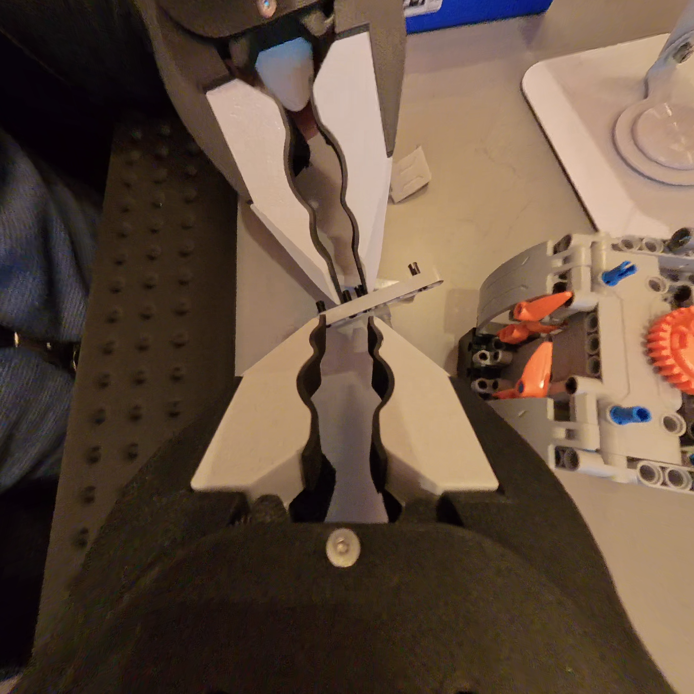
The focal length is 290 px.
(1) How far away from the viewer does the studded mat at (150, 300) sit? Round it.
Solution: The camera is 19 centimeters from the studded mat at (150, 300).
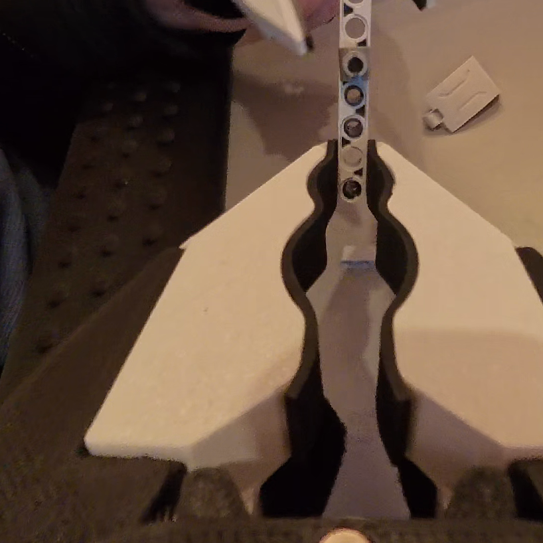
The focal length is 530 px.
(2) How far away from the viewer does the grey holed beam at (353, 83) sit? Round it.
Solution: The camera is 12 centimeters from the grey holed beam at (353, 83).
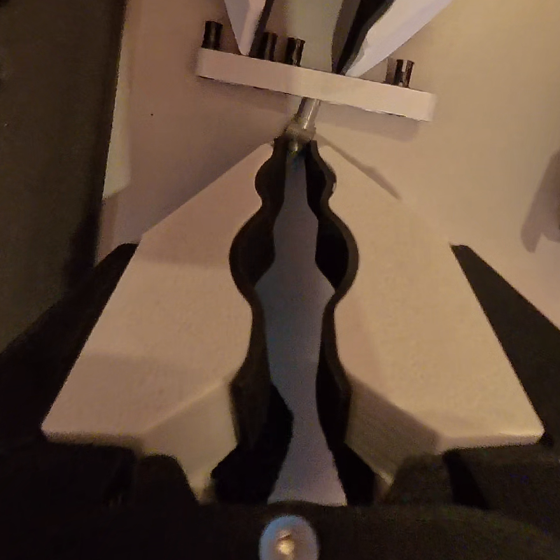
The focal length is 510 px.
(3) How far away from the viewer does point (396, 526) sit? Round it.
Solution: The camera is 6 centimeters from point (396, 526).
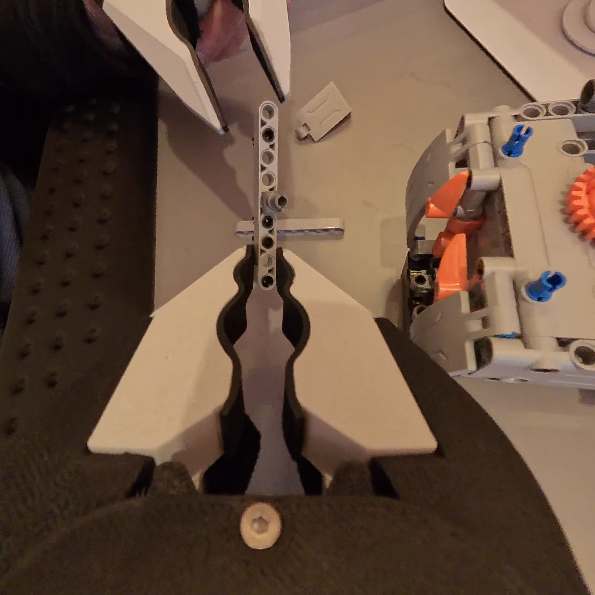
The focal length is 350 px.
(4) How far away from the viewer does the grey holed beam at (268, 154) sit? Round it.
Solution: The camera is 13 centimeters from the grey holed beam at (268, 154).
